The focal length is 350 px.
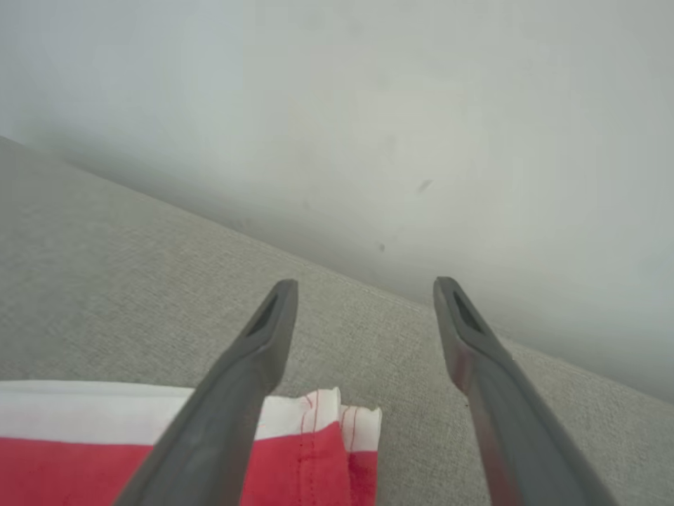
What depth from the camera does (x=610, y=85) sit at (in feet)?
0.600

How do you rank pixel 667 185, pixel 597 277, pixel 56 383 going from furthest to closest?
pixel 597 277
pixel 667 185
pixel 56 383

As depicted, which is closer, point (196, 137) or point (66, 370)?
point (66, 370)

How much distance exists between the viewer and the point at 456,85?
22.8 centimetres

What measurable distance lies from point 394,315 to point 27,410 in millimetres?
184

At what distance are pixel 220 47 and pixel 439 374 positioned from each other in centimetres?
30.2

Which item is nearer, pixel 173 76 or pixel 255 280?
pixel 255 280

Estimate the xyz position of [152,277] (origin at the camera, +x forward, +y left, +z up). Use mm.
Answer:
(225, 113, -15)

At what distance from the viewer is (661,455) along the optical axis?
13.3 centimetres

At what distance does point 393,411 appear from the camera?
0.157 meters

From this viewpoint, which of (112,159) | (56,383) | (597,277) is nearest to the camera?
(56,383)

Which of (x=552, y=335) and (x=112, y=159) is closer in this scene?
(x=552, y=335)

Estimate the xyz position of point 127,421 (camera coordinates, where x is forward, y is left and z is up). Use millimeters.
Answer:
(160, 95, -77)

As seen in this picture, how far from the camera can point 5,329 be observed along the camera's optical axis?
19.7cm

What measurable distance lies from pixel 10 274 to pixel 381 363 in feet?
0.772

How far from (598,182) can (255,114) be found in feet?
0.926

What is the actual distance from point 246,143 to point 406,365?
10.85 inches

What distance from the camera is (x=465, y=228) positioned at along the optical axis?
29.4cm

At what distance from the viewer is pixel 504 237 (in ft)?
0.917

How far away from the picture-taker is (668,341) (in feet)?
0.842

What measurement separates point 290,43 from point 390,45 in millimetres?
79

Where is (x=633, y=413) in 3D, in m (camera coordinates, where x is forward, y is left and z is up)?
(0.149, -0.150, -0.081)

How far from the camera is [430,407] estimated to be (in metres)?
0.157
